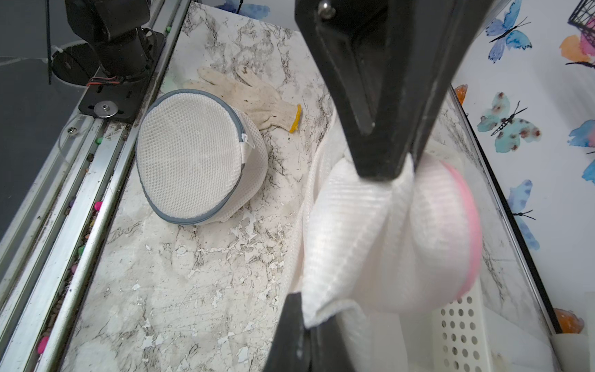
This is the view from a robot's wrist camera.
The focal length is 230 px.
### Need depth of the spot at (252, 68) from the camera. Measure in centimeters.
47.8 cm

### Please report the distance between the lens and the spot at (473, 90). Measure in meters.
0.618 m

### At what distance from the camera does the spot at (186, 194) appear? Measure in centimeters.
29.9 cm

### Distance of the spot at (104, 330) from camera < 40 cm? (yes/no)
yes

